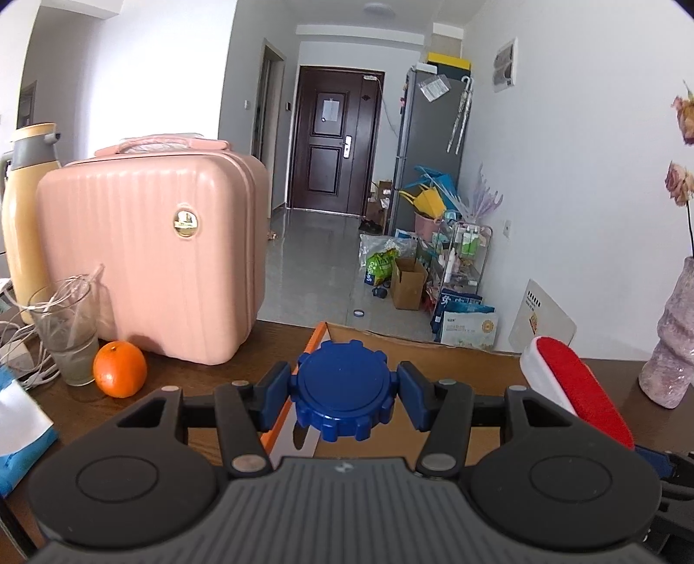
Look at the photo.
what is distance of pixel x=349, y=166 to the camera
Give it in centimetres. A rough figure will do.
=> about 430 centimetres
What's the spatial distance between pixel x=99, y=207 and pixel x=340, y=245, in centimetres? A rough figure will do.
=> about 311 centimetres
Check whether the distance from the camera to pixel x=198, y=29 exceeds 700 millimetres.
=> yes
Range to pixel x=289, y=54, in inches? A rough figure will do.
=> about 131 inches
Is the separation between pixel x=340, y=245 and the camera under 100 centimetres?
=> no
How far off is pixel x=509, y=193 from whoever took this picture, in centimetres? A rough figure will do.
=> about 160 centimetres
